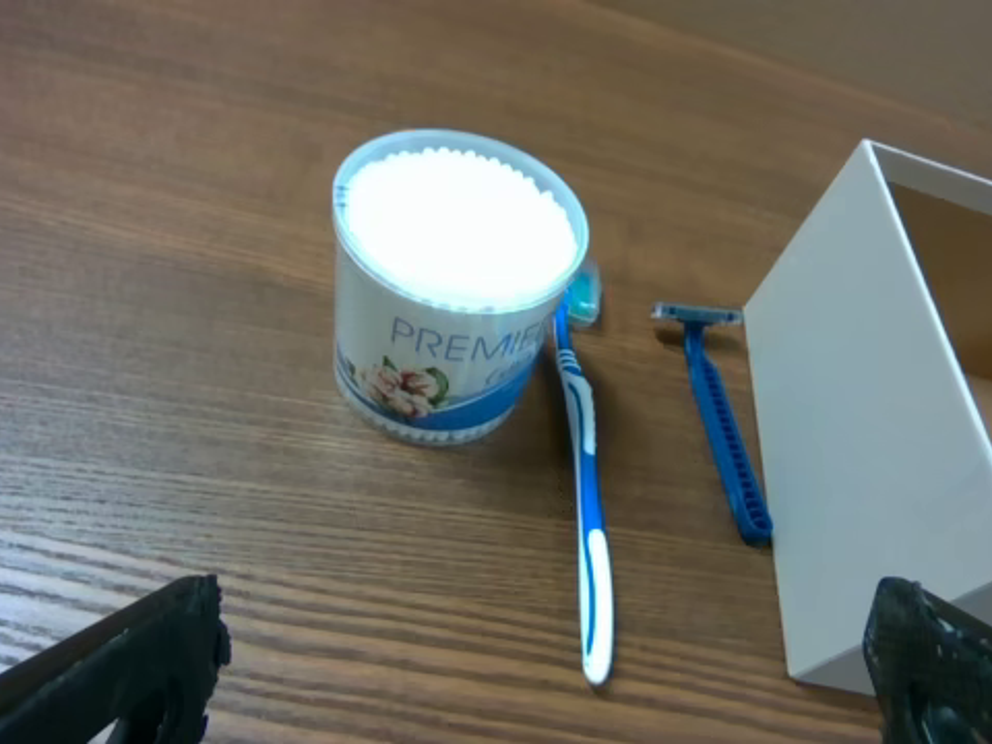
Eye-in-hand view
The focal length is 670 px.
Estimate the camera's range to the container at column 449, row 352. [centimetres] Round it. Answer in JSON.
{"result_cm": 21}
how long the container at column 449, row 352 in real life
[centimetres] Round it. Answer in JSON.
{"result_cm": 11}
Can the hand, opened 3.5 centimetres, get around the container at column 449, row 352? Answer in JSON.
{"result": false}
